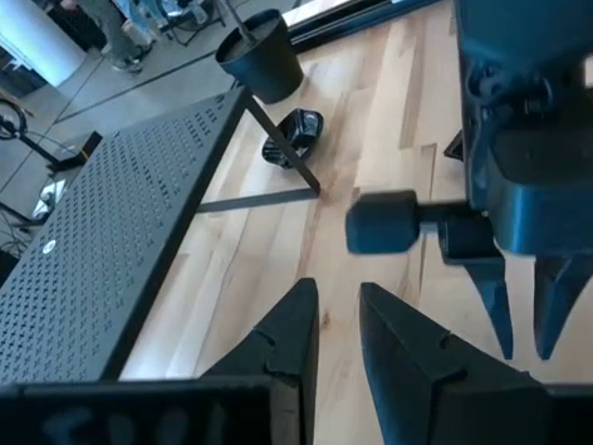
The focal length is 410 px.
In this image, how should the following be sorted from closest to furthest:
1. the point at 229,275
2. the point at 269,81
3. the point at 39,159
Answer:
the point at 229,275, the point at 269,81, the point at 39,159

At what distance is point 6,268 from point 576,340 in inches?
106.50

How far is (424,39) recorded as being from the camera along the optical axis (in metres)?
0.534

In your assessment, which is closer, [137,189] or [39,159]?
[137,189]

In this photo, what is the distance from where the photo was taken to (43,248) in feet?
1.303

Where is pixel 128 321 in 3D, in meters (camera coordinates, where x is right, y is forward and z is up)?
(-0.107, 0.261, -0.063)

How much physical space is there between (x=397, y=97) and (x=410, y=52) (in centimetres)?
8.6

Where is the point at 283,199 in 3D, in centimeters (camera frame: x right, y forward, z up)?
(-1.6, 49.9, 2.8)

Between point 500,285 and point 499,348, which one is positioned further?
point 499,348

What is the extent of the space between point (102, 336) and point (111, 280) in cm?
4.7

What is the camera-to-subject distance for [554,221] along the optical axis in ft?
0.460

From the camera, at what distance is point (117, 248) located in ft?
1.052

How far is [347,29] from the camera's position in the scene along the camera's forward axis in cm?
64.5

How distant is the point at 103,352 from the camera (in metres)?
0.254

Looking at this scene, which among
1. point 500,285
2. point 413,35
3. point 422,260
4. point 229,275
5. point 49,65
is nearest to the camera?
point 500,285

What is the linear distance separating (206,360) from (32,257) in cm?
19.9

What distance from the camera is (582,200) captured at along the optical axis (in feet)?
0.446

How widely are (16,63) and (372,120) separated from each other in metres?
5.680

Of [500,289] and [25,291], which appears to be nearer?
[500,289]

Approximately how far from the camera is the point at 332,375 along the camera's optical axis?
0.333 m

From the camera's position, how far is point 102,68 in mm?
4955

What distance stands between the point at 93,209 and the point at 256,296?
0.180 meters

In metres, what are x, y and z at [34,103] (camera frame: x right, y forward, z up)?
(-3.427, 5.355, 1.554)
